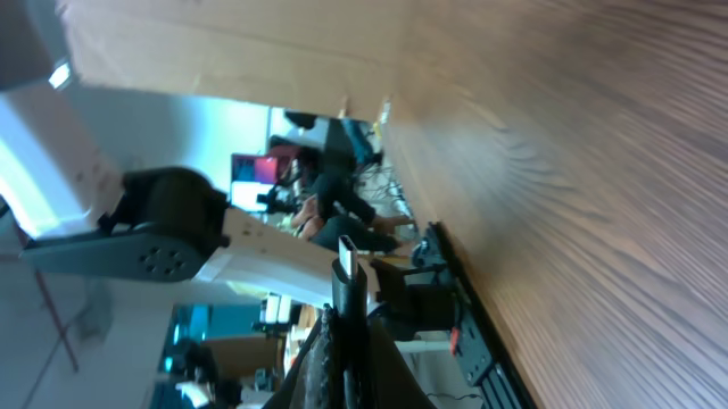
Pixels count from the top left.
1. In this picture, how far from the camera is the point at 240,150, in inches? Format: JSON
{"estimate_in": 142.5}
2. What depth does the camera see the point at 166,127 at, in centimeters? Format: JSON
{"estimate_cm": 341.0}
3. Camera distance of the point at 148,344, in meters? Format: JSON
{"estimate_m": 3.910}
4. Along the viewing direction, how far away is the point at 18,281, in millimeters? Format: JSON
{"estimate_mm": 3269}
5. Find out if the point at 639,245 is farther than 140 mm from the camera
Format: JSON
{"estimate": true}
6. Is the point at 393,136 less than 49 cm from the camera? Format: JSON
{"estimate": false}
